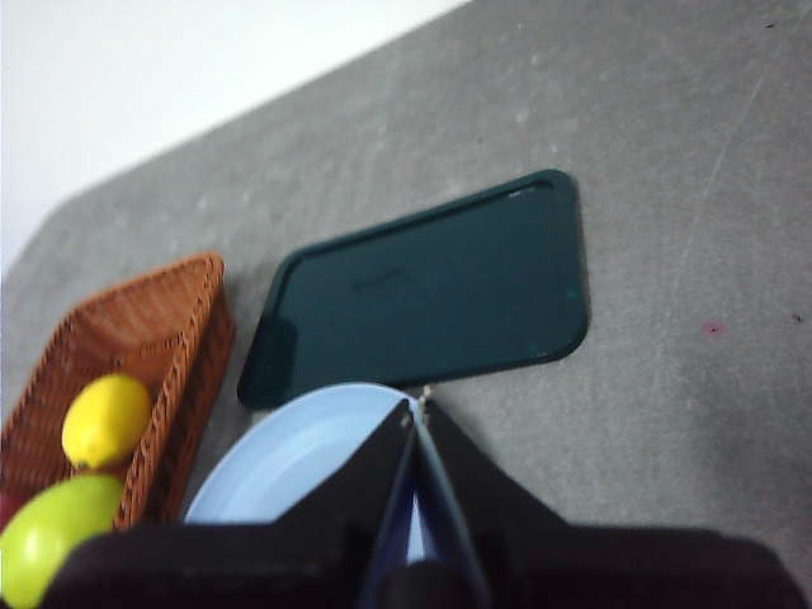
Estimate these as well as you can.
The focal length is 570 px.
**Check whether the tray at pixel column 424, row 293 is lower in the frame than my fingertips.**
No.

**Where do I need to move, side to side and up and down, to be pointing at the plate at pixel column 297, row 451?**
8 centimetres left / 15 centimetres down.

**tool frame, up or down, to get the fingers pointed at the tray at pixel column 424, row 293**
Down.

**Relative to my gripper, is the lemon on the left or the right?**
Left.

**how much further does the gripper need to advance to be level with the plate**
21 centimetres.

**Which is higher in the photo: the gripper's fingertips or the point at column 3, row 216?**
The point at column 3, row 216.

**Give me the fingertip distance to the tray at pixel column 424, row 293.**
29 centimetres.

